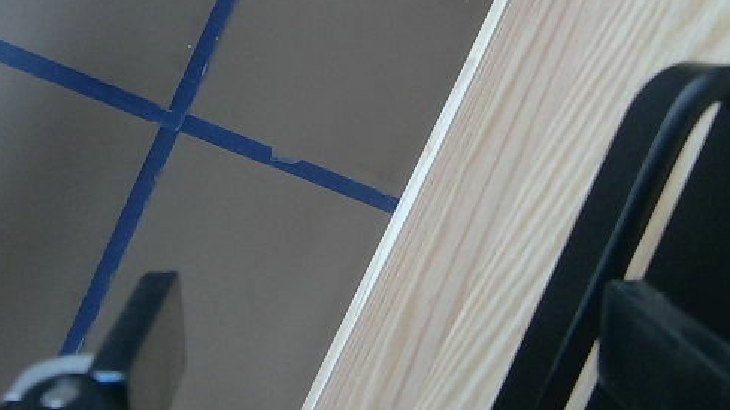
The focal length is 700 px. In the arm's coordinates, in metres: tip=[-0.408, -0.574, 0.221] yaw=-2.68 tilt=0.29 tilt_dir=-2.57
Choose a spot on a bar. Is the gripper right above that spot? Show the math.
Bar: pixel (647, 188)
Where the gripper would land: (251, 128)
Gap right in the image ≈ 0.040 m
Gap up in the image ≈ 0.030 m (measured parallel to the ground, though from here the point appears below the landing spot)
Image right, in the arm's axes = (cos(yaw), sin(yaw)) = (cos(-2.68), sin(-2.68)) = (-0.895, -0.445)
Image up, in the arm's axes = (-sin(yaw), cos(yaw)) = (0.445, -0.895)
Move = gap right × image right + gap up × image up = 0.040 × (-0.895, -0.445) + 0.030 × (0.445, -0.895) = (-0.022, -0.045) m
Target = tip + move = (-0.408, -0.574) + (-0.022, -0.045) = (-0.430, -0.619) m
Length of the move = √((-0.022)² + (-0.045)²) = 0.050 m
Lined up (within 0.02 m)? 0.050 ≥ 0.02, so no
